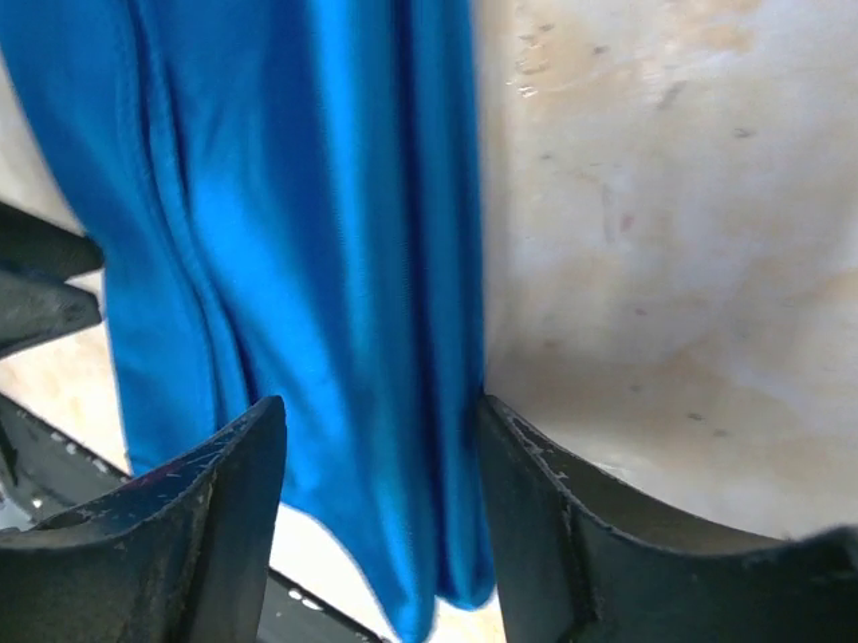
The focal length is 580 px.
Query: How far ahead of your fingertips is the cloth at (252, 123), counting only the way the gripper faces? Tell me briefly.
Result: 6.2 centimeters ahead.
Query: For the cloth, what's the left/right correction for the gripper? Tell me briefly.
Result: For the cloth: 3.5 centimeters left.
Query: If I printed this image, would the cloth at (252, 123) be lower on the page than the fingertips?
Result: No.
